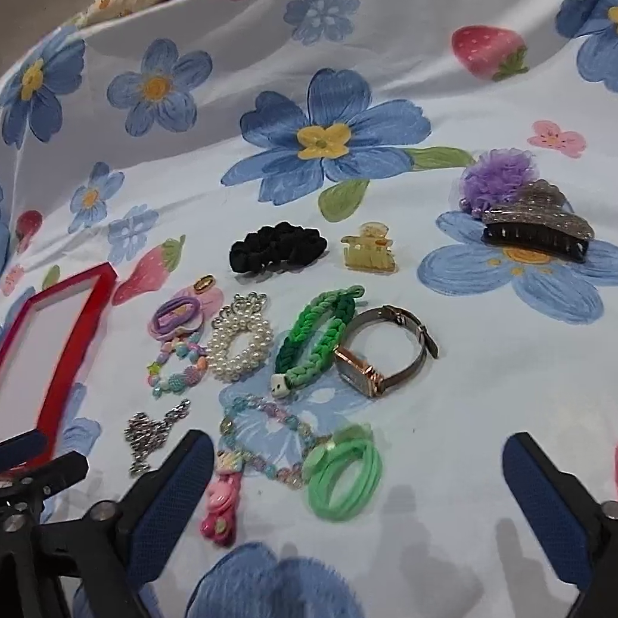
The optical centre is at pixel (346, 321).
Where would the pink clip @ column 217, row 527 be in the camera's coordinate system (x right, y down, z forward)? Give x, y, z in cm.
(-7.3, 10.4, 16.3)
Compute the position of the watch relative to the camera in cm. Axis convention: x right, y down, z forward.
(-0.2, 2.3, 21.6)
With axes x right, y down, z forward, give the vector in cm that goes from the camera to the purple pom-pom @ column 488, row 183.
(11.9, -13.1, 29.6)
